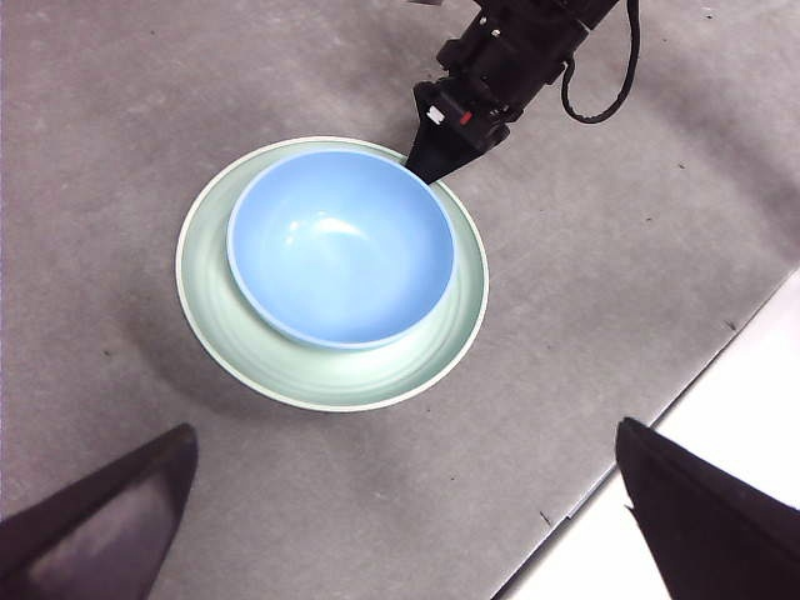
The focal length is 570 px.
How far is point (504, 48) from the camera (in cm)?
35.5
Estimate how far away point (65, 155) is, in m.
0.407
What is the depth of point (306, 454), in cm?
33.4
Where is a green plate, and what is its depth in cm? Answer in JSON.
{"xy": [295, 374], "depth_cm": 33.6}
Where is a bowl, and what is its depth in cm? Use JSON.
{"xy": [343, 250], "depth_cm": 39.6}
